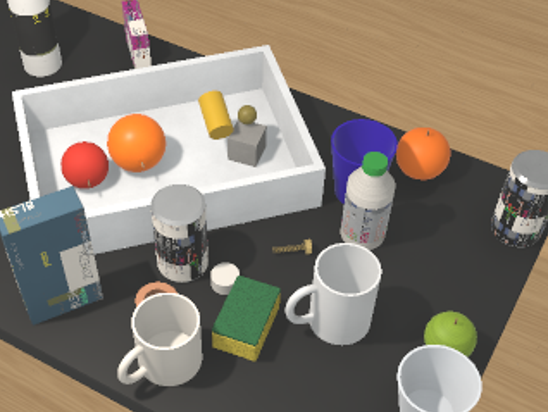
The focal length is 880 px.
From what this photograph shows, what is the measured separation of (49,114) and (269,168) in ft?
1.088

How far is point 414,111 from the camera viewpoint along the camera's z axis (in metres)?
2.649

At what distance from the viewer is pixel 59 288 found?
104.1 cm

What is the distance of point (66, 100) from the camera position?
1.260 m

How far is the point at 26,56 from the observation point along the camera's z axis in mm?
1341

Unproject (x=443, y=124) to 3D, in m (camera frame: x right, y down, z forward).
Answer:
(0.495, -0.236, 2.614)

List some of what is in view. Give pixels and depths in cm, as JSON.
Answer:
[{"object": "mug", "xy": [164, 330], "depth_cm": 106.0}, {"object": "can", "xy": [528, 197], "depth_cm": 109.9}]

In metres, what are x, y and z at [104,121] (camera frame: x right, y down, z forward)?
(-0.253, -0.126, 1.302)

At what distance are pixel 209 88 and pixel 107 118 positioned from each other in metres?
0.159

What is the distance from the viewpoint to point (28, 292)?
1018 millimetres

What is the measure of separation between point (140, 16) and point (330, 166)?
380mm

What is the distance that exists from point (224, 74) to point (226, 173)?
166 millimetres

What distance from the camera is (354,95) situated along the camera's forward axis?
268.7cm

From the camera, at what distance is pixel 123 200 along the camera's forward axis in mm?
1201

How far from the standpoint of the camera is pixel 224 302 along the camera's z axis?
1052mm
